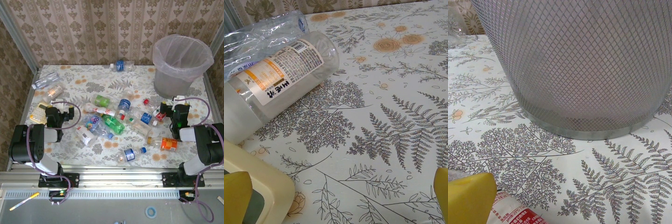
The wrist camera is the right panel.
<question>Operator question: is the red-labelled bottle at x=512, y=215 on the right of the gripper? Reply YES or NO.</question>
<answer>NO.</answer>
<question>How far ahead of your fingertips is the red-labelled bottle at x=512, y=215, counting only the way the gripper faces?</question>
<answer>About 8 mm.</answer>
